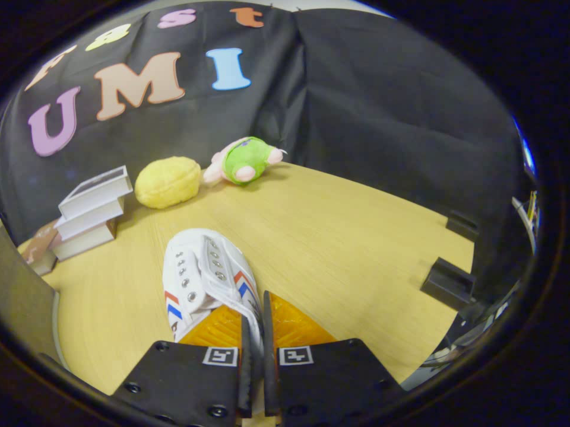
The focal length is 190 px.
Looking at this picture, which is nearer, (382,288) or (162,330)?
(162,330)

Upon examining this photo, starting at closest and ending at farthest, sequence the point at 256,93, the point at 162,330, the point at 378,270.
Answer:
the point at 162,330, the point at 378,270, the point at 256,93

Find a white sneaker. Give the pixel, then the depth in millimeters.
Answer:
[205, 273], 133 millimeters

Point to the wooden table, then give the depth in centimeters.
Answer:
(350, 237), 28.3 centimeters

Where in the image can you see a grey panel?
[15,284]

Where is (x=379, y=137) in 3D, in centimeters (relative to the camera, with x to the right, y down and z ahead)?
(46.0, -41.5, 78.5)

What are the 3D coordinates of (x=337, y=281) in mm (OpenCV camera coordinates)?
(64, 90, 209)

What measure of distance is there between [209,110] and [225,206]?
651 millimetres

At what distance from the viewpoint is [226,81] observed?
0.68m

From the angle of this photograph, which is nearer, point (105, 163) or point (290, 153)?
point (105, 163)

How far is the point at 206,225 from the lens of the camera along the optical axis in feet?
1.10

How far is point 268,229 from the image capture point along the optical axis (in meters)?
0.31

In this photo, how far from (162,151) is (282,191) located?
63.5 cm

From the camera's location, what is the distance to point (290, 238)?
29.1 cm

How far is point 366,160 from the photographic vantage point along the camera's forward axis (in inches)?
35.06

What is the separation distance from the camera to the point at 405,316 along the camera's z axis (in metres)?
0.15

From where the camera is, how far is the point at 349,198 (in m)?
0.40

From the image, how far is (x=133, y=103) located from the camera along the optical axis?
1.617ft

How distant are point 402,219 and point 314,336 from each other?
1.045 feet

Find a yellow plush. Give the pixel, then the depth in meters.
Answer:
(167, 182), 0.372 meters

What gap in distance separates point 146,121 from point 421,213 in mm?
998
